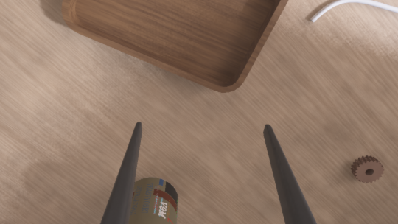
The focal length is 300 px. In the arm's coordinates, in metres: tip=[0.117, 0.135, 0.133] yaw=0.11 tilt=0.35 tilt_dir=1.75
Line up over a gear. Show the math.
Gear: pixel (367, 168)
Spot straight below the gripper: (197, 41)
Offset right in the picture ≈ 0.228 m
Offset up in the picture ≈ -0.164 m
Picture right, in the arm's axes = (cos(yaw), sin(yaw)) = (cos(0.11), sin(0.11)) = (0.994, 0.110)
Picture up, in the arm's axes = (-sin(yaw), cos(yaw)) = (-0.110, 0.994)
Move = offset right * picture right + offset up * picture up = 0.228 * (0.994, 0.110) + (-0.164) * (-0.110, 0.994) = (0.245, -0.138) m
Goal = tip + move = (0.117, 0.135) + (0.245, -0.138) = (0.362, -0.003) m
Distance to move = sqrt(0.245^2 + (-0.138)^2) = 0.281 m
Already lined up (within 0.02 m)? 0.281 >= 0.02, so no
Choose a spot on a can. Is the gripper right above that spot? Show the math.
Can: pixel (152, 223)
Spot straight below the gripper: (197, 41)
Offset right in the picture ≈ -0.047 m
Offset up in the picture ≈ -0.198 m
Picture right, in the arm's axes = (cos(yaw), sin(yaw)) = (cos(0.11), sin(0.11)) = (0.994, 0.110)
Picture up, in the arm's axes = (-sin(yaw), cos(yaw)) = (-0.110, 0.994)
Move = offset right * picture right + offset up * picture up = -0.047 * (0.994, 0.110) + (-0.198) * (-0.110, 0.994) = (-0.025, -0.202) m
Goal = tip + move = (0.117, 0.135) + (-0.025, -0.202) = (0.092, -0.067) m
Distance to move = sqrt((-0.025)^2 + (-0.202)^2) = 0.204 m
Lined up (within 0.02 m)? 0.204 >= 0.02, so no
